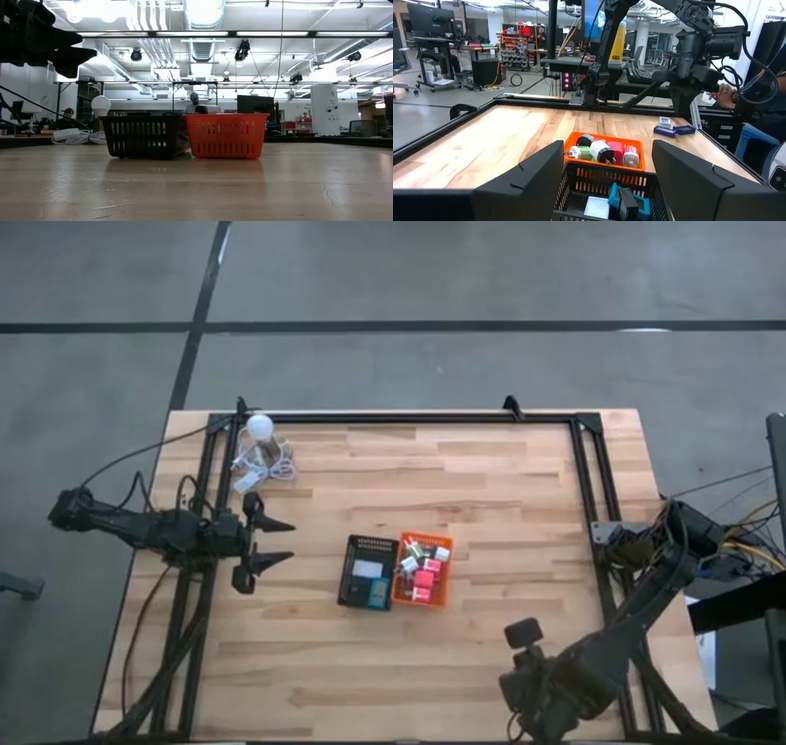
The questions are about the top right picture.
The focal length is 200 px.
Question: left/right distance from the fingertips to the teal block seen at x=613, y=195
Answer: Right: 2.4 cm.

Question: Is the teal block seen at x=613, y=195 still farther away than 26 cm along the line the tool tip is pointing? True or false?
Answer: False.

Question: quick one: wrist camera frame, up or down for the fingers to point at the teal block seen at x=613, y=195
Answer: Down.

